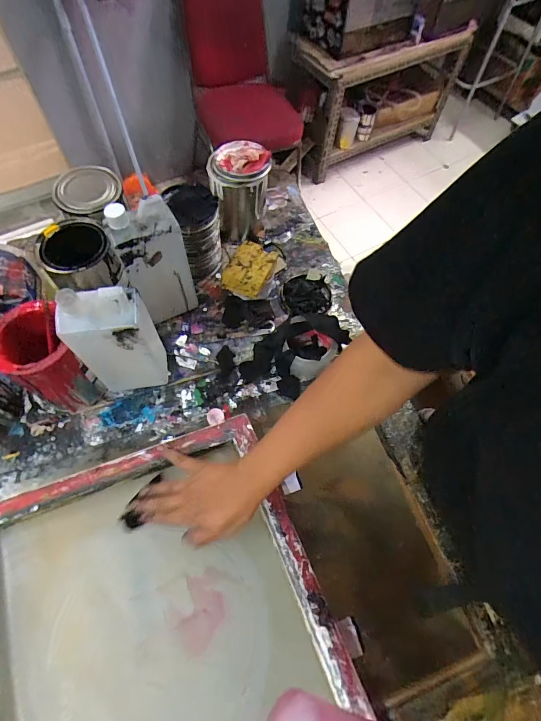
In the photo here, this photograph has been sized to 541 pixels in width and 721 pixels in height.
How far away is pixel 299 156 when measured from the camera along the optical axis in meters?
1.95

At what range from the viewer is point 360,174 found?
2.11m

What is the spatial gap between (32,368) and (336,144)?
194.2 cm

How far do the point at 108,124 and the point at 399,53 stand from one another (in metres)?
1.47

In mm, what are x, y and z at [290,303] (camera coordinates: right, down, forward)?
(37, -106, 691)

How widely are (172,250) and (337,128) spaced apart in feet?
5.53

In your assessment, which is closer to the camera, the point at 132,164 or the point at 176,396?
the point at 176,396

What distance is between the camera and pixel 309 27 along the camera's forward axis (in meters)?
1.47

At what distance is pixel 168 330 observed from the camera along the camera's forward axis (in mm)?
653

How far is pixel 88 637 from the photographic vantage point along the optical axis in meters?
0.45

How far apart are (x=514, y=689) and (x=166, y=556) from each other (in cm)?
46.8

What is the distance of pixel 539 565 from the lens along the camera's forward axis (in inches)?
19.60

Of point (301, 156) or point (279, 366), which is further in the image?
point (301, 156)

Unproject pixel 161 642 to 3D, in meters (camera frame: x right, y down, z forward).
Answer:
(-0.134, 0.348, 0.455)

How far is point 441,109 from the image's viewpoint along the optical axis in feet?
7.38

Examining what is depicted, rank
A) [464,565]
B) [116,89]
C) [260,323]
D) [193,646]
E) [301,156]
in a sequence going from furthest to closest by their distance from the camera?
[301,156] → [116,89] → [260,323] → [464,565] → [193,646]

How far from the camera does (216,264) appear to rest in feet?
2.30

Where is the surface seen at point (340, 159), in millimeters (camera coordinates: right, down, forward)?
(375, -1079, 1976)

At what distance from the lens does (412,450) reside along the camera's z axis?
1.960ft

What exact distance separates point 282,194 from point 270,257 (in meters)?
0.28

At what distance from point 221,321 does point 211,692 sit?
20.25 inches

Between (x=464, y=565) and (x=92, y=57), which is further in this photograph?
(x=92, y=57)

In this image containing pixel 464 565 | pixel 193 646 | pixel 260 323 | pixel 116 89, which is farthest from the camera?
pixel 116 89
